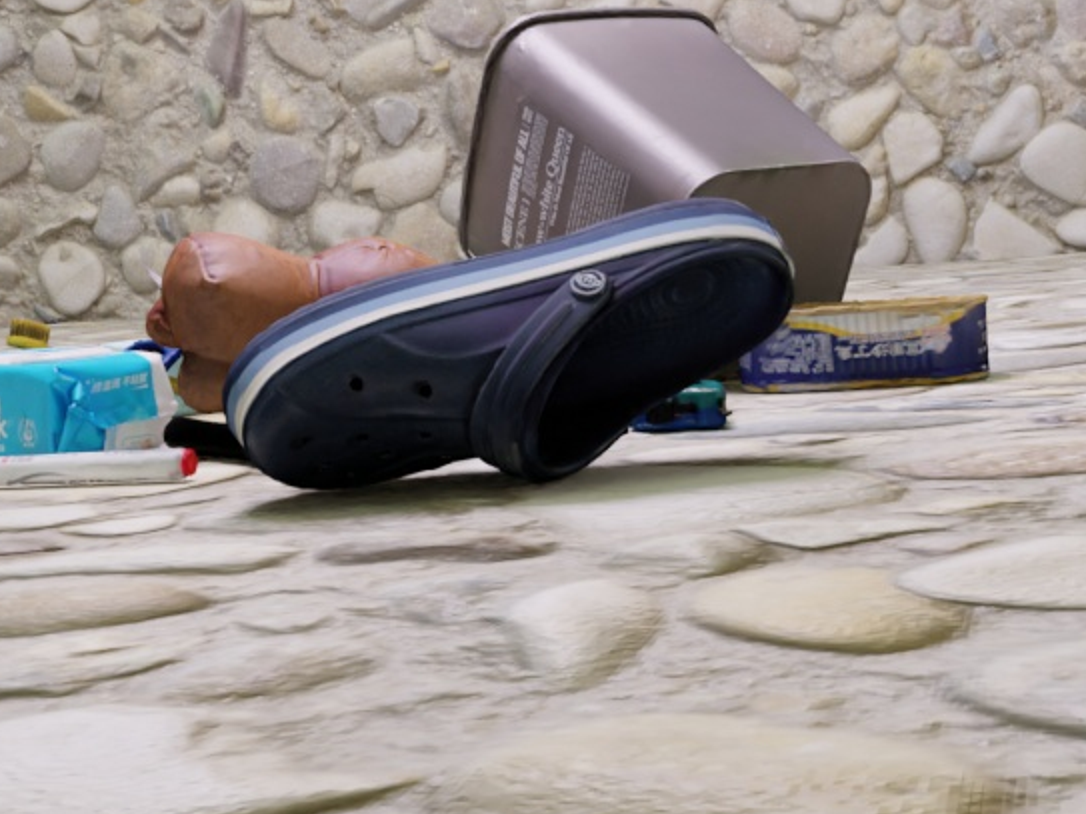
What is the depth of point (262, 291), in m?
1.076
